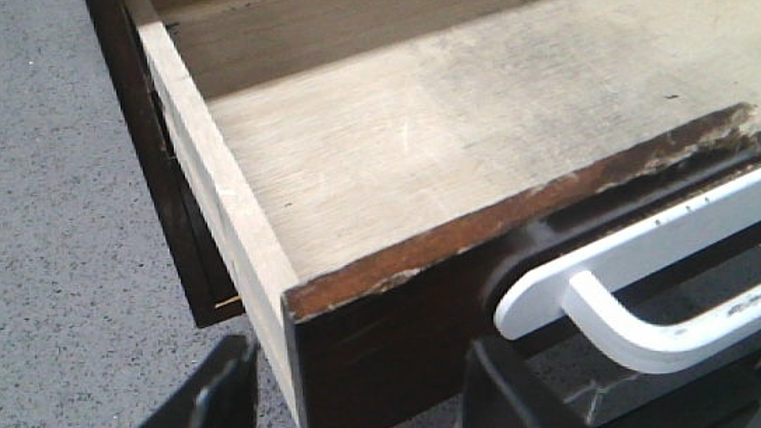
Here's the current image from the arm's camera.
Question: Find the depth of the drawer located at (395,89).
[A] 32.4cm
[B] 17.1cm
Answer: [A] 32.4cm

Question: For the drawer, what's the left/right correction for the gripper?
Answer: Right: 2.0cm.

